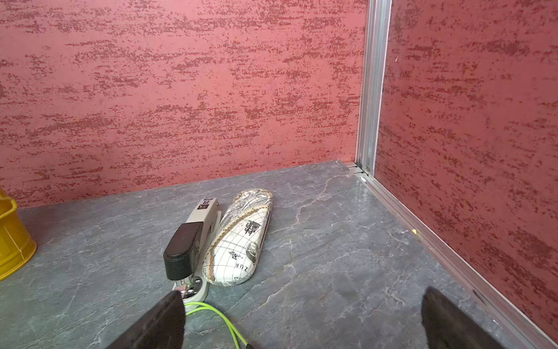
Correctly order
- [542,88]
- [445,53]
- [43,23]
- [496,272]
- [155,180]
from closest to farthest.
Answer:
[542,88] < [496,272] < [445,53] < [43,23] < [155,180]

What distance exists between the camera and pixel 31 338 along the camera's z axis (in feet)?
0.829

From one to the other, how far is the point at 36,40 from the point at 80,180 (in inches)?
8.54

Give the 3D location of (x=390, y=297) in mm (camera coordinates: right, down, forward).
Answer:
(118, 120, 247)

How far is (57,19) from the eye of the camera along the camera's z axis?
0.373 m

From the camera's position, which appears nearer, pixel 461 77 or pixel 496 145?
pixel 496 145

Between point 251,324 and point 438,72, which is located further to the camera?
point 438,72

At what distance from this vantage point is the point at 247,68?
1.457ft

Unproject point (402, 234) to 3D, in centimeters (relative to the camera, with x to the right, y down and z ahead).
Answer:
(17.2, 7.7, 32.3)

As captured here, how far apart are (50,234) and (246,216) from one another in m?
0.301

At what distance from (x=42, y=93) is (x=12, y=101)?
42 mm

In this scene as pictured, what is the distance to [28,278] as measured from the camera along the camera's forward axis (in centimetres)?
31.7

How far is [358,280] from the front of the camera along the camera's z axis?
26.9 centimetres

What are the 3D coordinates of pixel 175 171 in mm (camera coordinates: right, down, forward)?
(-203, -6, 500)

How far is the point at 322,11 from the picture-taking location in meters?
0.429

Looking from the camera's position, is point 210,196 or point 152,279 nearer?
point 152,279

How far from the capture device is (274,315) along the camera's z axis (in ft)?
0.803

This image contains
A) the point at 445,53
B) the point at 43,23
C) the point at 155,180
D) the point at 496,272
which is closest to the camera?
the point at 496,272

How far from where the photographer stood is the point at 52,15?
14.56 inches

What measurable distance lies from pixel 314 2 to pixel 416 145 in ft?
0.975

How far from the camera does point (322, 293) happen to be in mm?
261

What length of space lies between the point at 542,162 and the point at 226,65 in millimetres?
453

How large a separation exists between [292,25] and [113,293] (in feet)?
1.472
